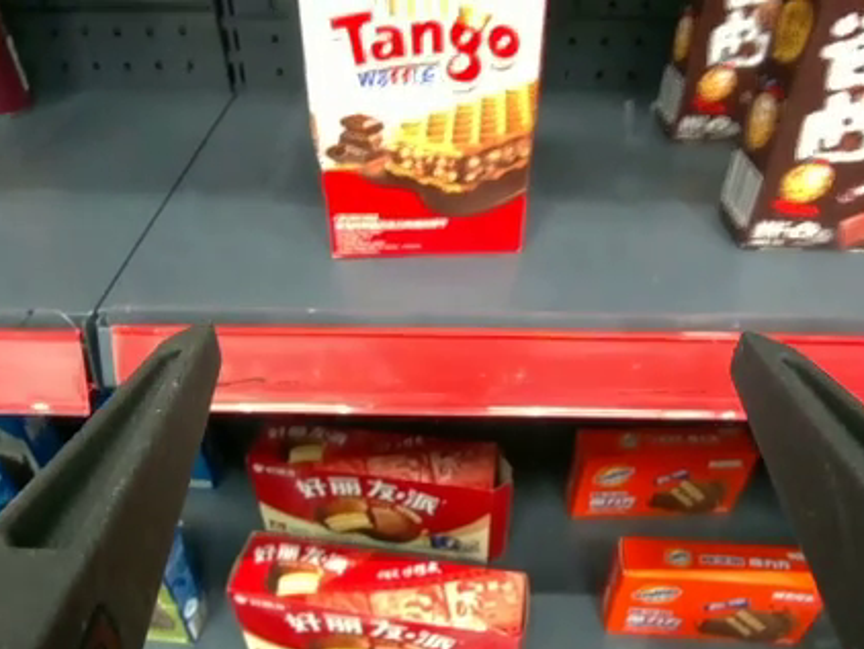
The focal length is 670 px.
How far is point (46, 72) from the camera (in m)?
0.501
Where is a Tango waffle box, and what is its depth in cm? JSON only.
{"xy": [365, 613], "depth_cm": 49.5}
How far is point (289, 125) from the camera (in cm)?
44.7
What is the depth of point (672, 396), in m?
0.288
